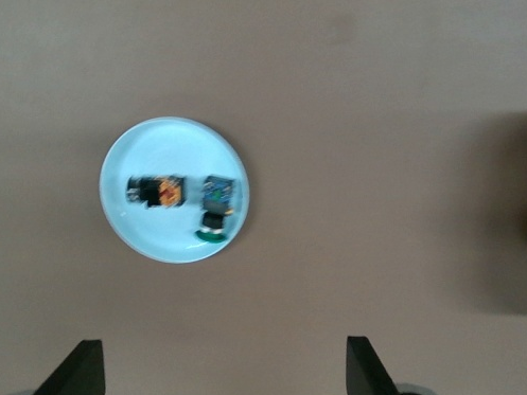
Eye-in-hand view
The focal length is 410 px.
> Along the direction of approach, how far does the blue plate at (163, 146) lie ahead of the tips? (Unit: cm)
35.0 cm along the approach axis.
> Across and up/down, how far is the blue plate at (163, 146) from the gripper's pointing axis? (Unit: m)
You'd move 0.101 m left and 0.086 m up.
